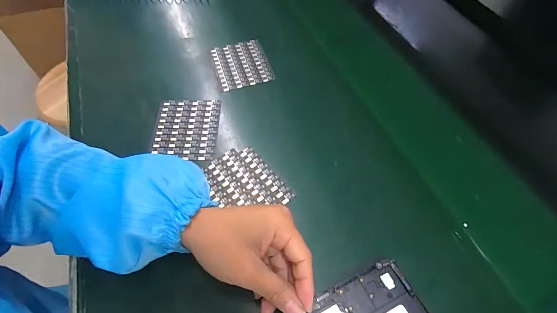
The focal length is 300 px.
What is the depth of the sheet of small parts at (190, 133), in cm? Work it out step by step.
Opposite edges: (154, 130), (218, 130)
Physical size ≈ 8.4 cm
Apparent size = 218 − 154 = 64 px
Depth = focal length × physical size / apparent size = 300 × 8.4 / 64 = 39.4 cm
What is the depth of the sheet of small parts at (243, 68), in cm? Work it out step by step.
Opposite edges: (215, 72), (268, 60)
Physical size ≈ 8.3 cm
Apparent size = √((268 − 215)² + (72 − 60)²) = 54 px
Depth = focal length × physical size / apparent size = 300 × 8.3 / 54 = 46.1 cm
